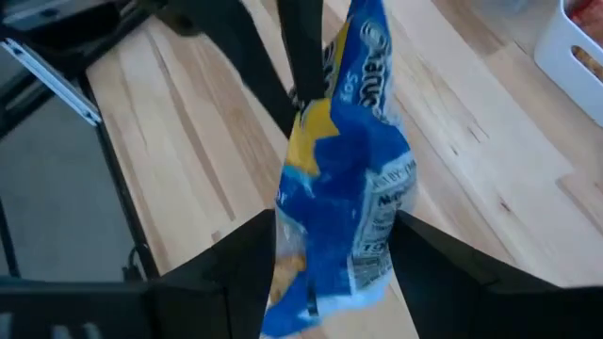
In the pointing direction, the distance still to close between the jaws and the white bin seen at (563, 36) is 20 centimeters.
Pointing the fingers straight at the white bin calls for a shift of 22 centimeters to the right and 7 centimeters up.
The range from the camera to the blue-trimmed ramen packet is 9 centimeters.
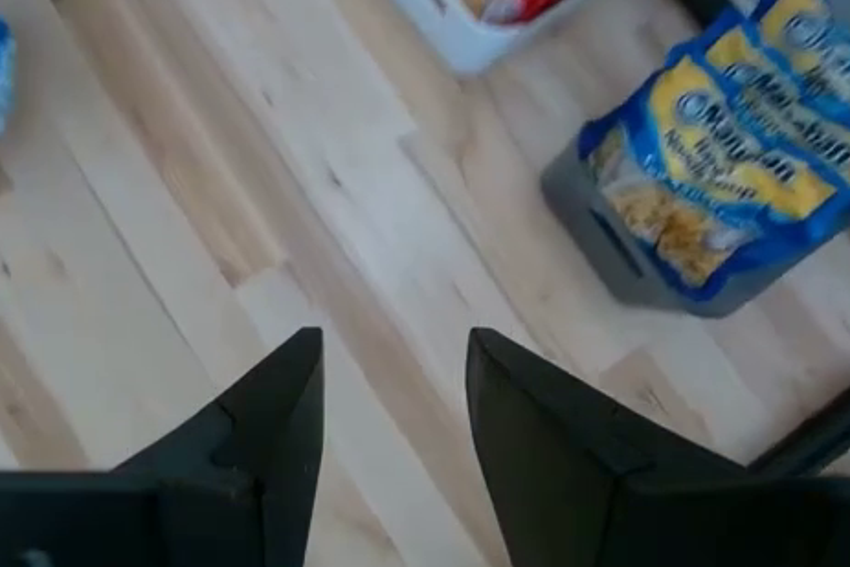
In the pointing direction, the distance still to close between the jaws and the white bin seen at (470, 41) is 31 centimeters.
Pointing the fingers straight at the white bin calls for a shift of 7 centimeters to the right and 5 centimeters up.
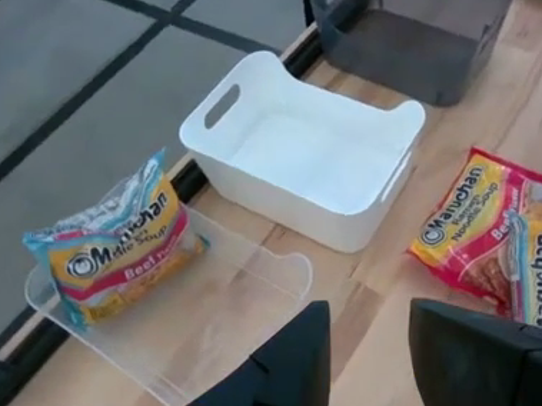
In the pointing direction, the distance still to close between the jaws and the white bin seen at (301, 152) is 40 centimeters.
